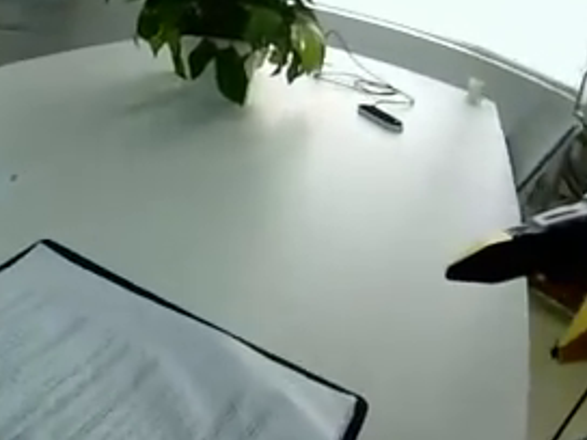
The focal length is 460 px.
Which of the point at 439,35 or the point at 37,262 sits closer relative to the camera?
the point at 37,262

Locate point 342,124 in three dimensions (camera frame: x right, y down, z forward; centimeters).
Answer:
(9.8, -18.4, 86.5)

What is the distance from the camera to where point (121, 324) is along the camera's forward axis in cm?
30.8

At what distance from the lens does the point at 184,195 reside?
0.50 meters

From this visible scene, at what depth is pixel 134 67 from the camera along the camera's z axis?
3.289 ft

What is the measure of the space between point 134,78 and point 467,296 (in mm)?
800

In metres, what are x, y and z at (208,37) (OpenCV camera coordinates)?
(-0.131, -0.317, 0.733)

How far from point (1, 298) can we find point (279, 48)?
0.71 meters

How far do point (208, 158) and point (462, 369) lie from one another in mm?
414

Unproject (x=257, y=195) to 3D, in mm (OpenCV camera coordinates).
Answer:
(-42, -30, 541)

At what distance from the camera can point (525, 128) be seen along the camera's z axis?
210.0 centimetres

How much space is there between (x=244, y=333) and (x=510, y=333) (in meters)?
0.28

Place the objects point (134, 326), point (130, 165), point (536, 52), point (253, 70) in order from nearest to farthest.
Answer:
1. point (134, 326)
2. point (130, 165)
3. point (253, 70)
4. point (536, 52)

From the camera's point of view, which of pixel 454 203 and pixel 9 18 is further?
pixel 9 18

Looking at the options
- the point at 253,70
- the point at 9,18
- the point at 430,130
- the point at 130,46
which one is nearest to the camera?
the point at 253,70

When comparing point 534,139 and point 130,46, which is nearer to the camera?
point 130,46

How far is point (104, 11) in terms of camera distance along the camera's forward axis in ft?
8.30

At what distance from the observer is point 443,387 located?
33.9cm

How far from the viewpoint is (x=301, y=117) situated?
2.773 ft

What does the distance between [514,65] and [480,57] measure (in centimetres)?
19.8

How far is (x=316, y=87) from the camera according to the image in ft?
3.64

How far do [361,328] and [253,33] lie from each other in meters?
0.49

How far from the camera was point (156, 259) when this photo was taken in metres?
0.39
